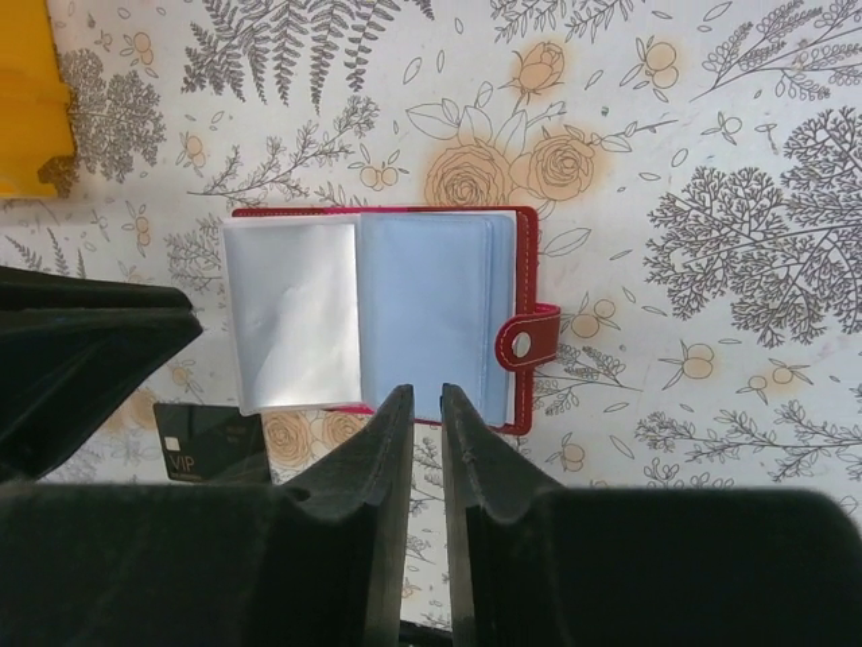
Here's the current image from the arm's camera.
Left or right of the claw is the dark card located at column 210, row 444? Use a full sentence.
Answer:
Aligning the TCP with the dark card located at column 210, row 444 requires a shift to the left.
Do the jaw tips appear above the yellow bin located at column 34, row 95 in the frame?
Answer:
No.
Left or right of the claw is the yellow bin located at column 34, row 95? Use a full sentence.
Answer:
Aligning the TCP with the yellow bin located at column 34, row 95 requires a shift to the left.
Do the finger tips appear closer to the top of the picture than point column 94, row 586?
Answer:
Yes.
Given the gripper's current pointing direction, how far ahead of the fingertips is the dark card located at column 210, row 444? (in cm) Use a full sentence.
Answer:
Measured along the approach axis, the fingertips are short of the dark card located at column 210, row 444 by 7.4 cm.
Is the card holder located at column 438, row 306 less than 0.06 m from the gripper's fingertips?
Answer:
no
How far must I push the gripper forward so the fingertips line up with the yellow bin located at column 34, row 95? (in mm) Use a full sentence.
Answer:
The remaining forward travel before the fingers are even with the yellow bin located at column 34, row 95 is 195 mm.
